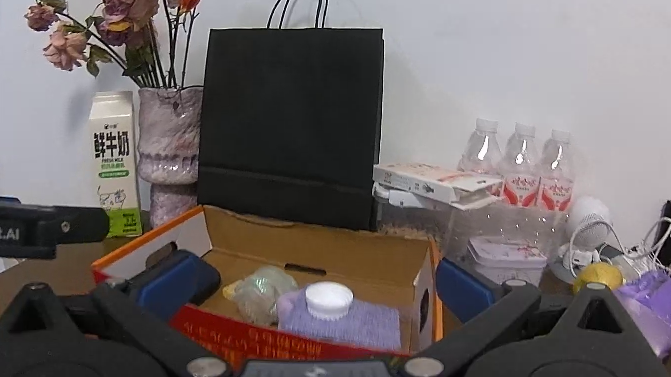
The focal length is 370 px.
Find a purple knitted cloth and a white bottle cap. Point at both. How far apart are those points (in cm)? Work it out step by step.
Purple knitted cloth: pixel (370, 326), depth ≈ 29.5 cm
White bottle cap: pixel (328, 301), depth ≈ 30.1 cm
Gap in the image plane ≈ 4.1 cm
Depth gap = 30.1 - 29.5 = 0.6 cm
Distance = √(gap in the image plane² + depth gap²) = √(4.1² + 0.6²) = 4.1 cm
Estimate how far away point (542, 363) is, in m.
0.050
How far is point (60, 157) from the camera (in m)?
0.755
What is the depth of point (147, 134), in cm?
52.0
